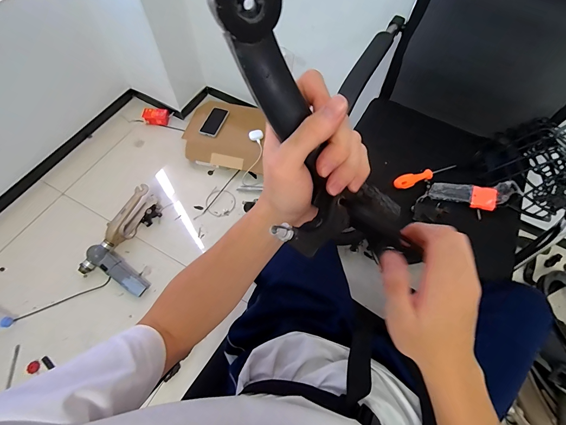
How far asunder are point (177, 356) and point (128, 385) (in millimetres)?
84

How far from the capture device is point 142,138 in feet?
4.601

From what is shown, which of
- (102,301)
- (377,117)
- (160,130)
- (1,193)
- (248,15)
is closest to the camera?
(248,15)

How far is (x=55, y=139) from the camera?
127.2 cm

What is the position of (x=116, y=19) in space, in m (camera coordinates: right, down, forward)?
(-0.681, -0.790, 1.255)

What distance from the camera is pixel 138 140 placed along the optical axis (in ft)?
4.563

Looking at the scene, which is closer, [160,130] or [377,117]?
[377,117]

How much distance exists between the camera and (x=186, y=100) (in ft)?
4.737

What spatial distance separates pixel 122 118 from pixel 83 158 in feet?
0.882

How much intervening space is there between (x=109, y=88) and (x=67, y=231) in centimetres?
67.4

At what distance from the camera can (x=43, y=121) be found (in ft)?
3.973

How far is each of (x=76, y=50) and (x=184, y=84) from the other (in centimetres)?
41.3

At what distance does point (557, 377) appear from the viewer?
80.4cm

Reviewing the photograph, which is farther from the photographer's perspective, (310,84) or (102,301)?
(102,301)

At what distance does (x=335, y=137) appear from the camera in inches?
8.84

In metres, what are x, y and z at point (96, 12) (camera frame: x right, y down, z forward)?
(-0.718, -0.770, 1.181)

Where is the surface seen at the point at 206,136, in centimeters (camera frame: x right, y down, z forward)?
(-32.7, -32.7, 131.9)

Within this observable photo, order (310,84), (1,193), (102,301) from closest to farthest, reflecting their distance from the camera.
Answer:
(310,84)
(102,301)
(1,193)

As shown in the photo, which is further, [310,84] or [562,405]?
[562,405]

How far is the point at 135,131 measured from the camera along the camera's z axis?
1.426m

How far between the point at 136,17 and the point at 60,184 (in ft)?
2.563

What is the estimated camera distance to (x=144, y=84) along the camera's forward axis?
151.9 centimetres

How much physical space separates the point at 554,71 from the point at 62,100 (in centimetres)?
163.5
